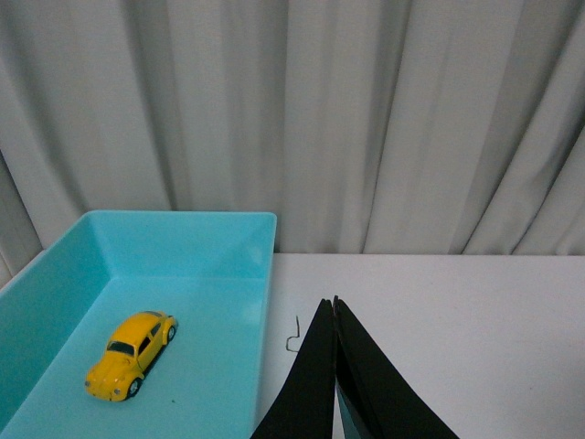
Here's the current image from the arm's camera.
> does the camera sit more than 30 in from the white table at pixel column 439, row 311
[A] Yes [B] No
B
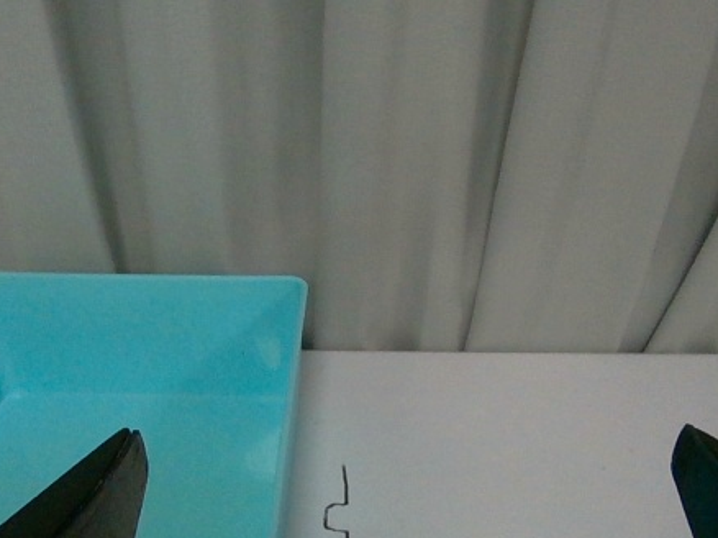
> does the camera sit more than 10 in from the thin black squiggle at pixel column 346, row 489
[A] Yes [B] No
A
